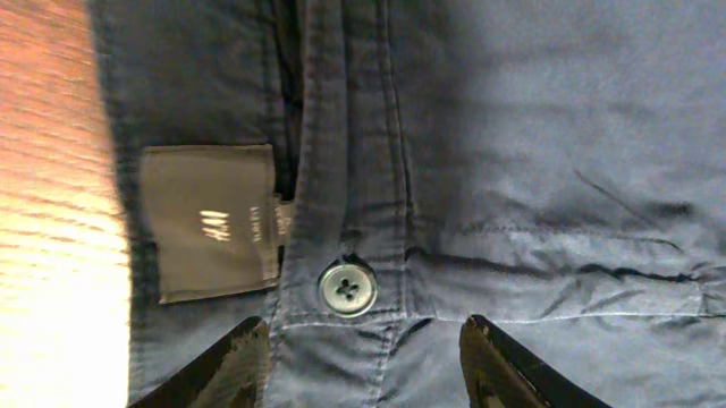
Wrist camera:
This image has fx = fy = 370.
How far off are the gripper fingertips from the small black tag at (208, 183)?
Looks like 56 mm.

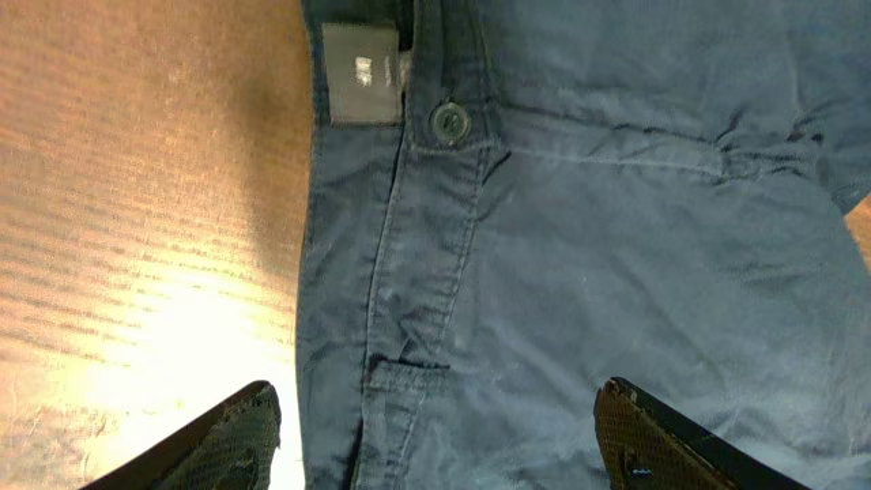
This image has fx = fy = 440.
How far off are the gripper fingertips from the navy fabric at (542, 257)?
Looks like 149 mm.

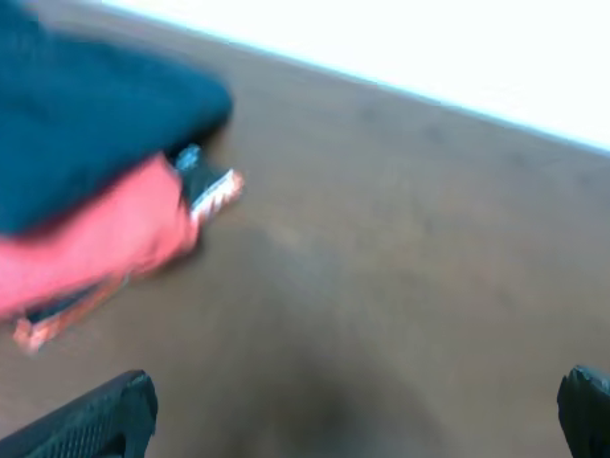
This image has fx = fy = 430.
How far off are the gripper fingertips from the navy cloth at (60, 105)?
Looks like 265 mm.

